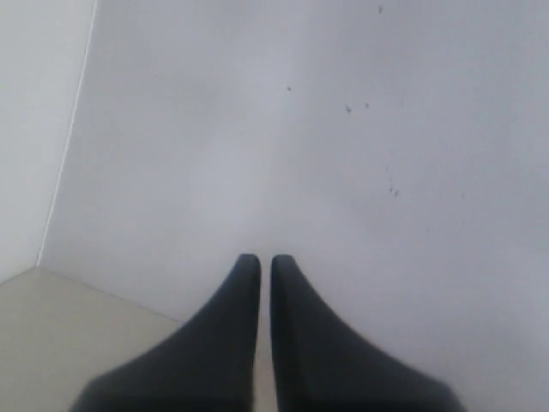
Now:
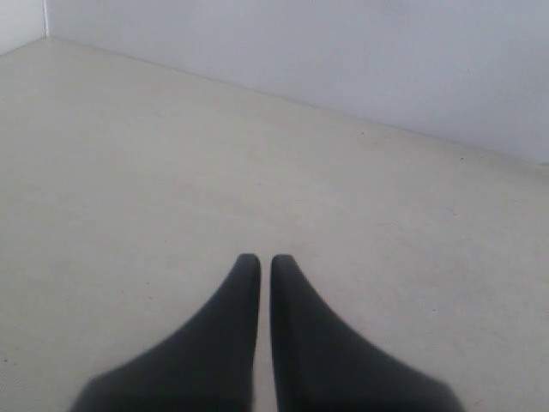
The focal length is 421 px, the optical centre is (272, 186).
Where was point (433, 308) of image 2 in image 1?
out of view
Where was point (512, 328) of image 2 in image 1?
out of view
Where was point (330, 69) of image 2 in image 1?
hidden
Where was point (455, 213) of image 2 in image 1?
out of view
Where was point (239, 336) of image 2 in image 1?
on the gripper
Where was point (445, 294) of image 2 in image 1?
out of view
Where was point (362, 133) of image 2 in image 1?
hidden
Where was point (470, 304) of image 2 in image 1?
out of view
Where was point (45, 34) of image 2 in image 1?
[40, 267]
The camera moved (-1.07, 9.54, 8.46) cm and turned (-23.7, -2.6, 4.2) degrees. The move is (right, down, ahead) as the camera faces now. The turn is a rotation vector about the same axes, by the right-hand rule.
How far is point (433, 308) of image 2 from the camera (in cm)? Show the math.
Match in image 1: out of view, so can't triangulate
Depth ≈ 36.7 cm
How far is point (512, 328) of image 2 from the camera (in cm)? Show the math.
Match in image 1: out of view, so can't triangulate
Depth ≈ 36.7 cm
